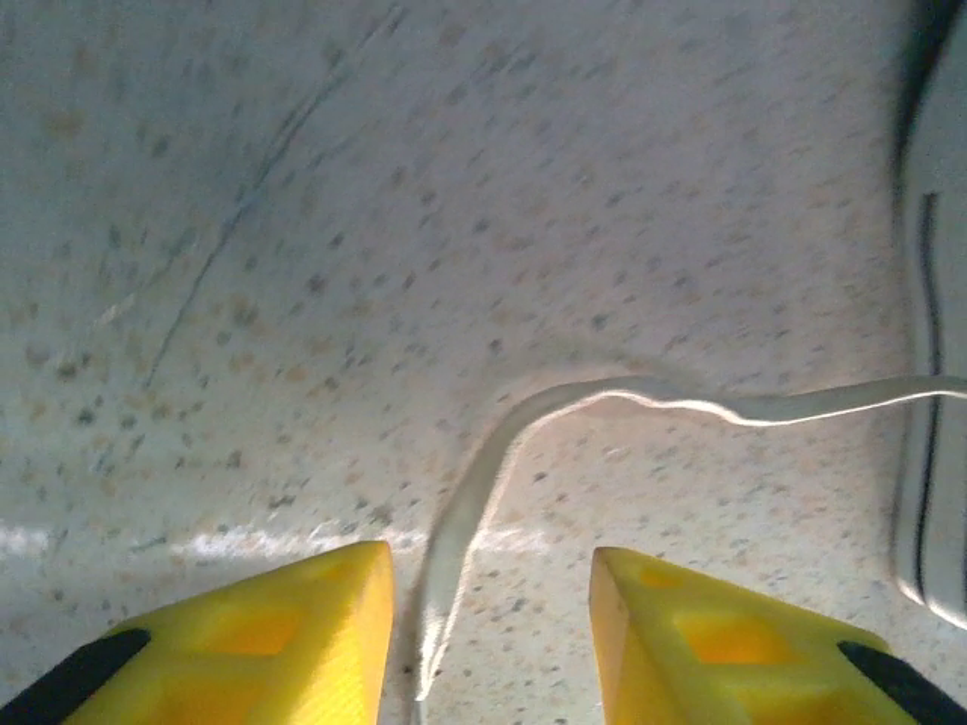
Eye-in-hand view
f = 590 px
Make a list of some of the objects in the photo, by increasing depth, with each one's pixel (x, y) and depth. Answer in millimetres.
1. white shoelace: [475, 500]; 138 mm
2. gray shoe: [929, 538]; 214 mm

